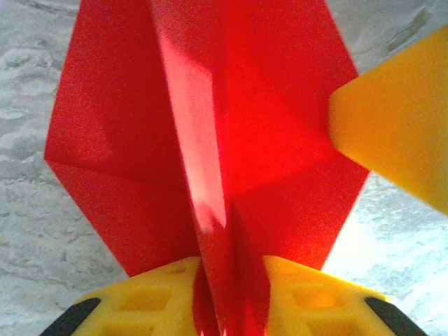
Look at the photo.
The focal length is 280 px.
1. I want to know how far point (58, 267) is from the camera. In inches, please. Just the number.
3.7
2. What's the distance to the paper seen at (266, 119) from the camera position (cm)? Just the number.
9.9
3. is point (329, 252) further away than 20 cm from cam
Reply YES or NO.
NO.
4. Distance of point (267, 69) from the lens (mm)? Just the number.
97
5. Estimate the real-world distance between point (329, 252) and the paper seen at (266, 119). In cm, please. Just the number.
5.8
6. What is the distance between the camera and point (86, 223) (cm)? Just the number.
9.3
